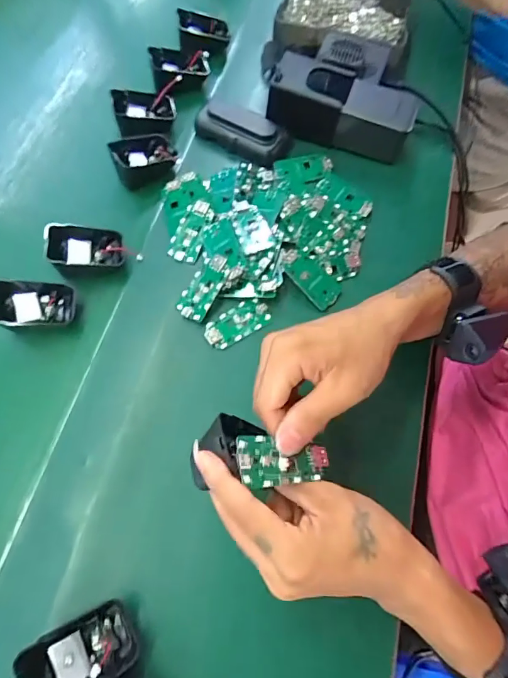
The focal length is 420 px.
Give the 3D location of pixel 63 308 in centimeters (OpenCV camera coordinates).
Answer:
(-18.0, -2.9, 39.5)

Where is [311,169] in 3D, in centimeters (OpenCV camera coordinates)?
(6.4, -18.9, 46.5)

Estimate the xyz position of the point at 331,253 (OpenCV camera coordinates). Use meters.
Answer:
(0.077, -0.086, 0.416)

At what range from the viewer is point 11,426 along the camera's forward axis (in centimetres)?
99.7

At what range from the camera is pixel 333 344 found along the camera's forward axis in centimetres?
26.8

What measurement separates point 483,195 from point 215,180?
577mm

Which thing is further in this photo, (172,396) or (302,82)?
(302,82)

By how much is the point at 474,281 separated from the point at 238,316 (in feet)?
0.67

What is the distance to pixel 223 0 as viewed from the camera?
0.69 metres

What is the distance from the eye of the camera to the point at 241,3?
69.2cm

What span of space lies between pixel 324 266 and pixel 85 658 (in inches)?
14.33

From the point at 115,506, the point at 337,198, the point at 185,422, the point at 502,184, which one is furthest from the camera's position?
the point at 502,184

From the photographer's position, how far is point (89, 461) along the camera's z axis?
34.1 centimetres

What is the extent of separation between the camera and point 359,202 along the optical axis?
1.474 ft

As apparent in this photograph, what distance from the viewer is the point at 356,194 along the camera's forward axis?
1.487ft

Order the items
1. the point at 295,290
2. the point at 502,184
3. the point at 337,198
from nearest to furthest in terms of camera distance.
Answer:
the point at 295,290, the point at 337,198, the point at 502,184

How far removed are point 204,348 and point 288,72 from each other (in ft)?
0.99

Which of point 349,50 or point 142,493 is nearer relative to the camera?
point 142,493

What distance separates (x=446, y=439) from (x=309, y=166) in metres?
0.33

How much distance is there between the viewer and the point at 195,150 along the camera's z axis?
0.49m

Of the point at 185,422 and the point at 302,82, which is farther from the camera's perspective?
the point at 302,82

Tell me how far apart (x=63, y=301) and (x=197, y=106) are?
308 millimetres

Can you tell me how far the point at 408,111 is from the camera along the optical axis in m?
0.44
